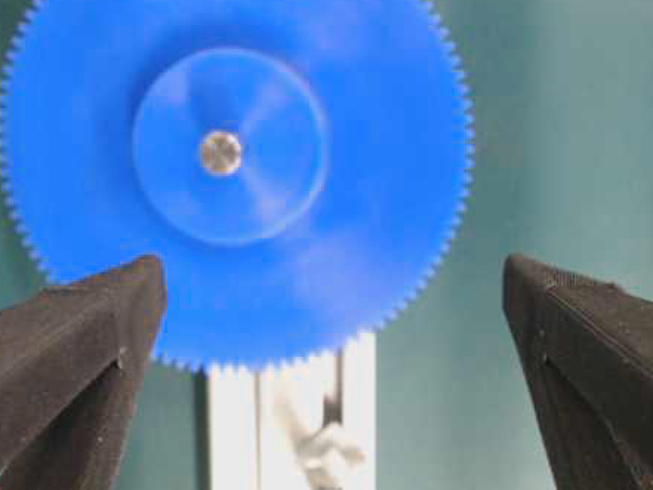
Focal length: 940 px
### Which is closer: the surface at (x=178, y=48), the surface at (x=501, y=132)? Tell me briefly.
The surface at (x=178, y=48) is in front.

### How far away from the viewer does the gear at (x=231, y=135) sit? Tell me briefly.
That's 0.286 meters.

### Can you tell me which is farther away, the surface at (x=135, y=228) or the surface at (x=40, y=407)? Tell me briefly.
The surface at (x=135, y=228) lies farther out.

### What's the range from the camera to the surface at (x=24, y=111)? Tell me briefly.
I'd estimate 0.299 meters.

